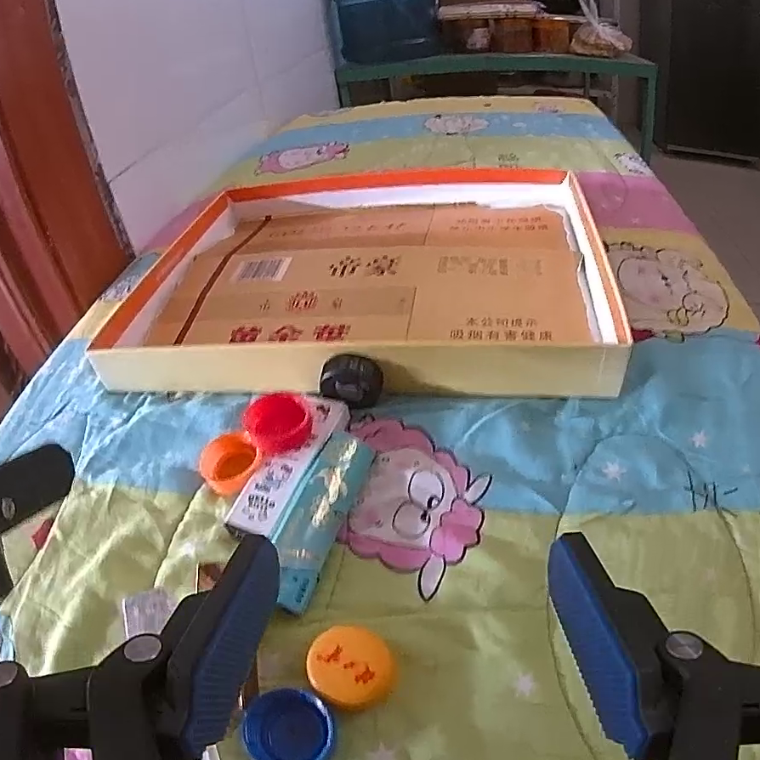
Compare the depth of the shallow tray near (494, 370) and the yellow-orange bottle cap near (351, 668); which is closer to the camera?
the yellow-orange bottle cap
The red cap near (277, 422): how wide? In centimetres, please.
Roughly 3.1 centimetres.
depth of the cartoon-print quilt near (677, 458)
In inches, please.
About 8.4 inches from the camera.
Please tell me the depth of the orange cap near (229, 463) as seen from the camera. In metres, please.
Roughly 0.230 metres.
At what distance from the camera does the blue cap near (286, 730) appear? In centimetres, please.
Depth: 14.6 centimetres.
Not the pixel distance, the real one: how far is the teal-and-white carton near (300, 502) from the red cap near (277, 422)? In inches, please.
It's about 1.8 inches.
